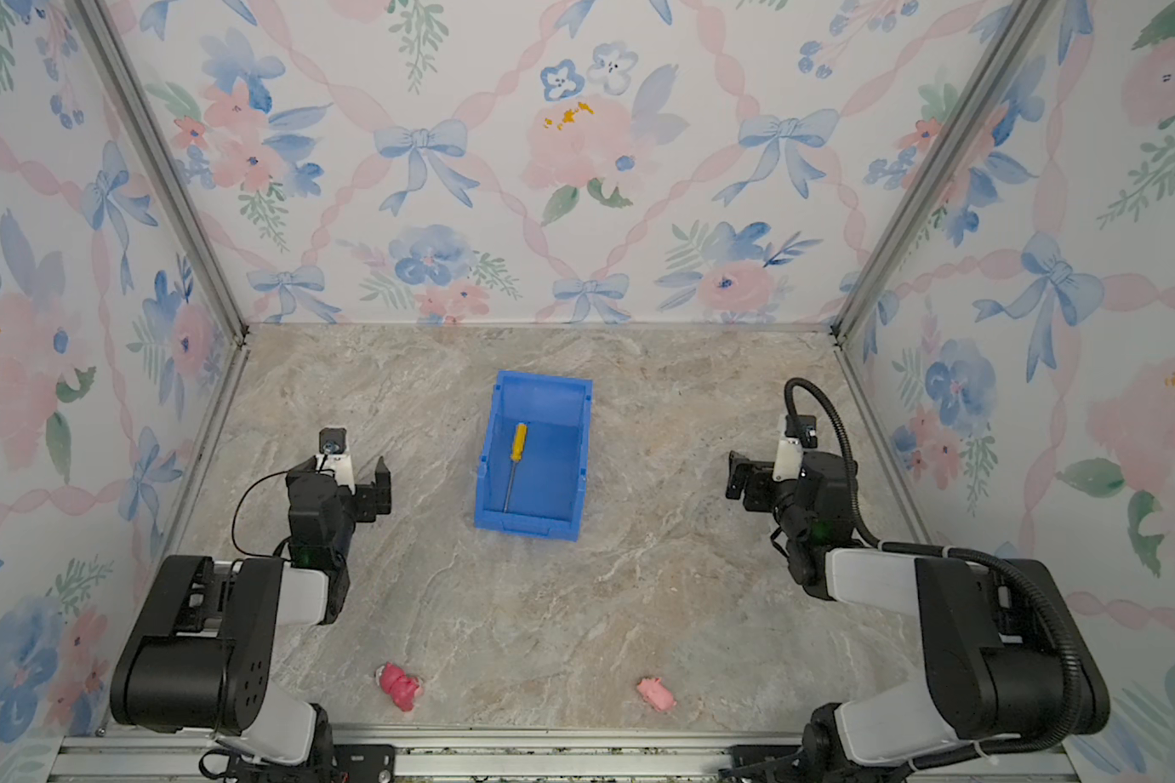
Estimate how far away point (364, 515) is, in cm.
87.0
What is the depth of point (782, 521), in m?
0.806
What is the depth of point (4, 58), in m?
0.686
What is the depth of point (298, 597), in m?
0.671
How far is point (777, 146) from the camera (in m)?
0.978
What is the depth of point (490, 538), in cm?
95.4
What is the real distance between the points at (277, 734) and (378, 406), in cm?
59.8
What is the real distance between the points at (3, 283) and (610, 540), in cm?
81.5
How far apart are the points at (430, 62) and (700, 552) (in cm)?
80.4
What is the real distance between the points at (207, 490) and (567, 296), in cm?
71.0
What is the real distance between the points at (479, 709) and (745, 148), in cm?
89.4
